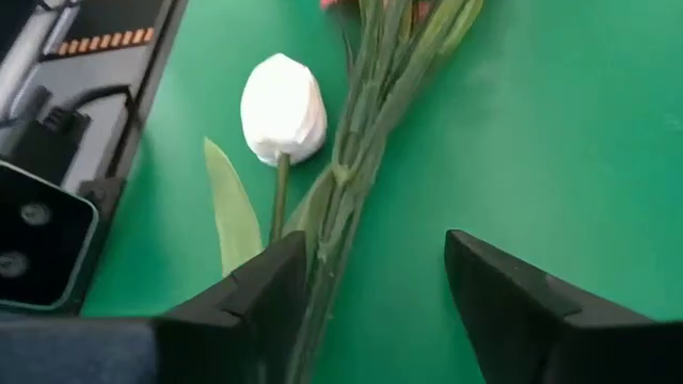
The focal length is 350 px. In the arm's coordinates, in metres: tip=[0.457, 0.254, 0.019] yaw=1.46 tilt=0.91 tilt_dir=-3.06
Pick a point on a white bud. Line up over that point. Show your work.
White bud: at (283, 107)
Going straight down, the gripper lands at: (378, 262)
Error right in the image ~ -0.030 m
Error up in the image ~ 0.055 m
Image right, in the arm's axes = (cos(yaw), sin(yaw)) = (cos(1.46), sin(1.46)) = (0.111, 0.994)
Image up, in the arm's axes = (-sin(yaw), cos(yaw)) = (-0.994, 0.111)
Move = error right * image right + error up * image up = -0.030 * (0.111, 0.994) + 0.055 * (-0.994, 0.111) = (-0.058, -0.024) m
Goal = tip + move = (0.457, 0.254) + (-0.058, -0.024) = (0.399, 0.230) m
Distance to move = sqrt((-0.058)**2 + (-0.024)**2) = 0.063 m
Already lined up (within 0.02 m)? 0.063 >= 0.02, so no
